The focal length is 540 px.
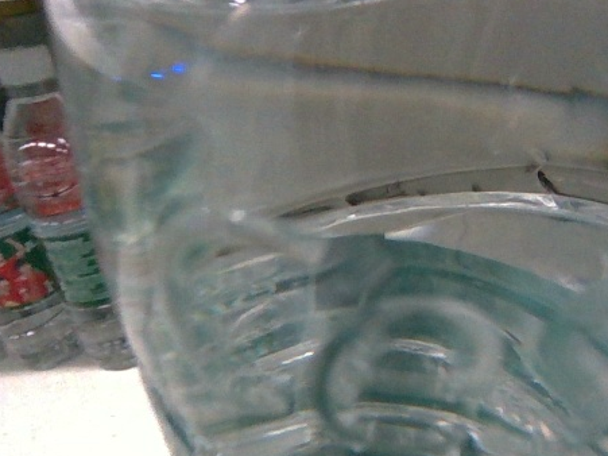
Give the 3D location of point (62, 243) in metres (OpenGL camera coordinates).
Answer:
(-0.153, -0.011, -0.356)

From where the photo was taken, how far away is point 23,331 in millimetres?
401

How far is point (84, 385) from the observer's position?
1.318ft

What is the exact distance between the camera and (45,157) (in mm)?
341

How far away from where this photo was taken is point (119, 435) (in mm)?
356

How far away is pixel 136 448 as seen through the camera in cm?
34.4

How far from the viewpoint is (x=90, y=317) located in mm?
386

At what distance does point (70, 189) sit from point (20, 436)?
17.2 centimetres

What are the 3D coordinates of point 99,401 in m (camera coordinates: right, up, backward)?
(-0.145, -0.124, -0.386)

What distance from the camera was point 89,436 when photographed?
0.359 meters

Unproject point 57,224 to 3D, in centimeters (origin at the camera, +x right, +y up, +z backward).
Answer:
(-15.4, 0.1, -35.1)

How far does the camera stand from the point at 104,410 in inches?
14.85

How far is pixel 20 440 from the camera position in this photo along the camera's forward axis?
0.363 metres
